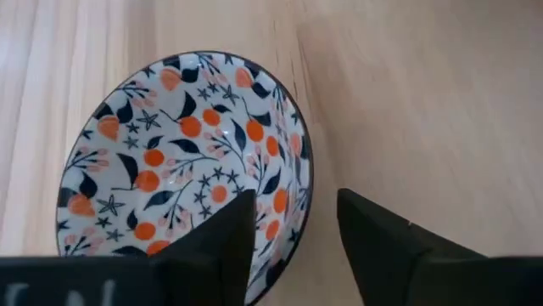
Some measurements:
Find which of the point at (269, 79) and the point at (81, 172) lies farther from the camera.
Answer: point at (81, 172)
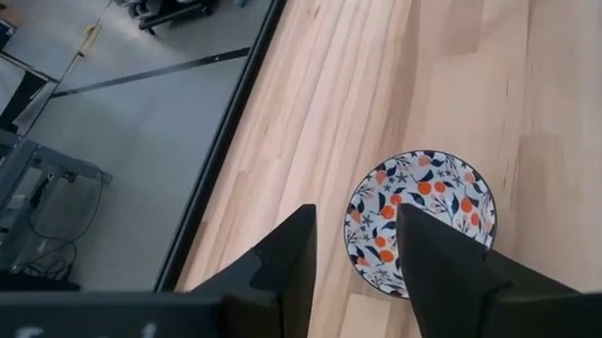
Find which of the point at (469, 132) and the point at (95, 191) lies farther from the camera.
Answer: point at (95, 191)
